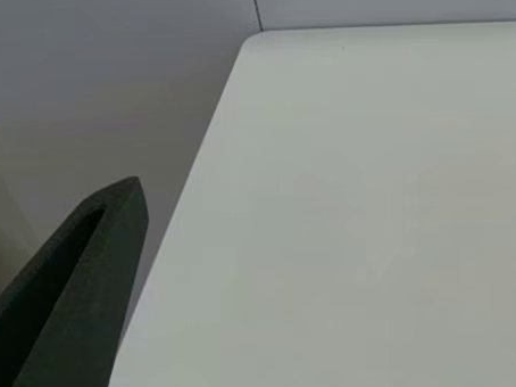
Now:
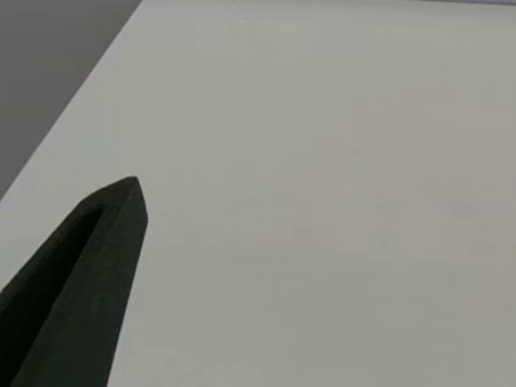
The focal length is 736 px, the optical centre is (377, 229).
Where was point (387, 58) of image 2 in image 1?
[461, 91]
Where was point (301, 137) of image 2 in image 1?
[390, 182]
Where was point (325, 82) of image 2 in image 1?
[407, 123]
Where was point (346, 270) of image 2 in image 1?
[435, 310]
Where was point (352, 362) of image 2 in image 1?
out of view
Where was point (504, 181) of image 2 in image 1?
out of view
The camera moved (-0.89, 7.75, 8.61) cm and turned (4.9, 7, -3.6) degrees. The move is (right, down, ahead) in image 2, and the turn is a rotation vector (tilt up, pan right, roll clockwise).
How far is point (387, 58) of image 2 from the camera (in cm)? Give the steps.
In image 1: (461, 91)
Lens distortion: small
Corrected for the turn = (461, 91) rotated by (-4.9, -7, 3.6) degrees = (377, 159)
Parallax in y = 159 - 58 = 101 px
Pixels from centre = 159 - 229 = -70 px
Depth = (focal length · move down - pixels from centre · move ahead) / parallax = (736 · 7.75 - (-70) · 8.61) / 101 = (5704 - (-602.7)) / 101 = 6306.7 / 101 = 62.4 cm
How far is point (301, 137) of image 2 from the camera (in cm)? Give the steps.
In image 1: (390, 182)
Lens distortion: small
Corrected for the turn = (390, 182) rotated by (-4.9, -7, 3.6) degrees = (301, 243)
Parallax in y = 243 - 137 = 106 px
Pixels from centre = 243 - 229 = 14 px
Depth = (focal length · move down - pixels from centre · move ahead) / parallax = (736 · 7.75 - 14 · 8.61) / 106 = (5704 - 120.54) / 106 = 5583.46 / 106 = 52.7 cm
